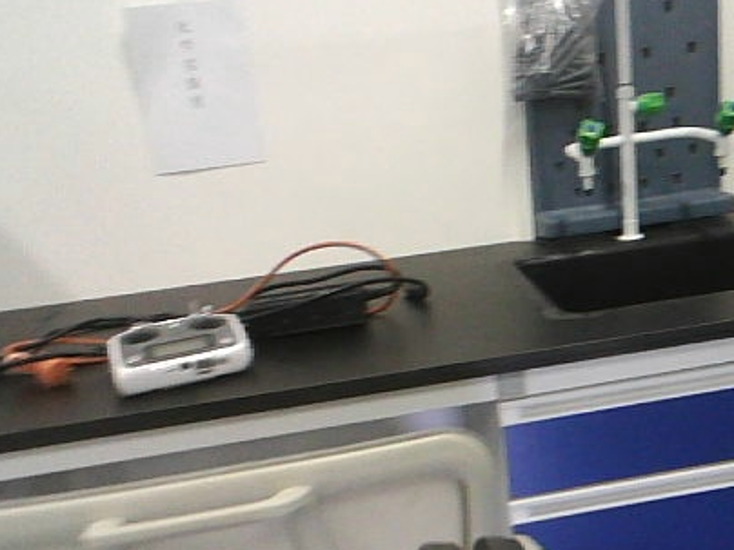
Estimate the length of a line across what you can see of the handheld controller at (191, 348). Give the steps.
Physical size ≈ 17.5 cm
Opposite edges: (107, 366), (249, 337)
Apparent size = √((249 − 107)² + (366 − 337)²) = 145 px
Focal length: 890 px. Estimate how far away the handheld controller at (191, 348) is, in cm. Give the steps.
Depth = focal length × physical size ÷ apparent size = 890 × 17.5 ÷ 145 = 107.4 cm
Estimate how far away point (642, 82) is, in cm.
172.4
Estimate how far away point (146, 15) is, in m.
1.571
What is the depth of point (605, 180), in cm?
174.2
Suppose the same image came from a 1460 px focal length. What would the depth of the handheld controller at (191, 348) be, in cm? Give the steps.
Depth = focal length × physical size ÷ apparent size = 1460 × 17.5 ÷ 145 = 176.2 cm
